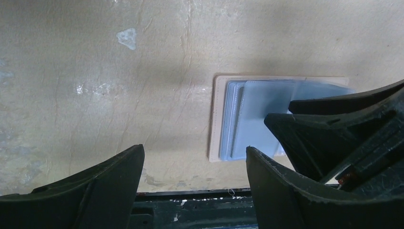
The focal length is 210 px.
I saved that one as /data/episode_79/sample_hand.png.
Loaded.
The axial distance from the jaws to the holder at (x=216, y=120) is 6.6 centimetres.
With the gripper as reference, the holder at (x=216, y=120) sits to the right.
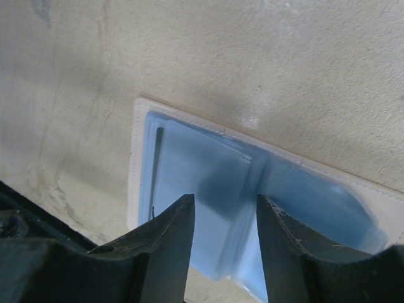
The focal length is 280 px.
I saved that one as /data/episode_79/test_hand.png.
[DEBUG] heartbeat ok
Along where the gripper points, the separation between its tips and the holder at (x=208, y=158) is 1.8 centimetres.
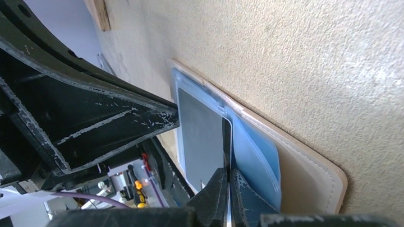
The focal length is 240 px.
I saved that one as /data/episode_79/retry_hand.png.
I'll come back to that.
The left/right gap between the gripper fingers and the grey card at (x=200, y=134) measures 2.0 centimetres to the left.
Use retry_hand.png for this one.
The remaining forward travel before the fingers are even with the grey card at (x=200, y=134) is 3.2 centimetres.
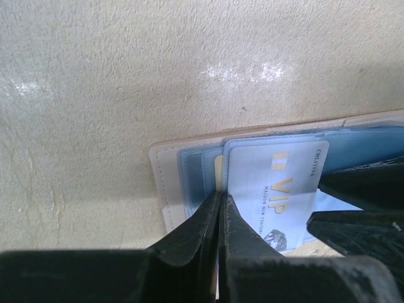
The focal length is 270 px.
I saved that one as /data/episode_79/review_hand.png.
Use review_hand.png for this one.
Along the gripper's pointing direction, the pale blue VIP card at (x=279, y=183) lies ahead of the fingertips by 1.1 centimetres.
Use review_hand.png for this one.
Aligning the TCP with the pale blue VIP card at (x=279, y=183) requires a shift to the right.
